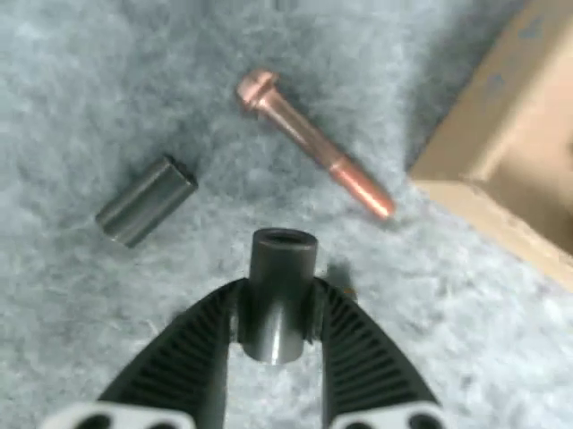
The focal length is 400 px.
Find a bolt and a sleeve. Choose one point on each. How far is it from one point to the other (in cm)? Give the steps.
Bolt: at (309, 143), depth ≈ 14.9 cm
Sleeve: at (282, 256), depth ≈ 10.6 cm
Difference across the image ≈ 3.8 cm
Depth difference = 14.9 - 10.6 = 4.3 cm
Straight-line distance = √(difference across the image² + depth difference²) = √(3.8² + 4.3²) = 5.7 cm
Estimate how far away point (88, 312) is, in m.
0.156
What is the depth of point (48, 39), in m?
0.145
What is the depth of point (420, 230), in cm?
16.4
